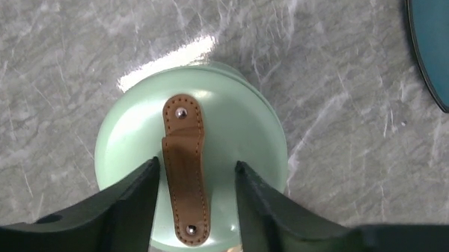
Work out how far left or right the brown strap at pixel [185, 167] is from the claw. Answer in cm.
0.5 left
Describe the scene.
A round, pale green object with a brown leather strap across its top sits on a grey marbled surface. Two dark gripper fingers reach in from the bottom of the view, on either side of the strap. Part of a teal object with a dark edge shows at the top right.
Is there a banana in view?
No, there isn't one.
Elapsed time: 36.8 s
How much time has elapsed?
The elapsed time is 36.8 seconds.
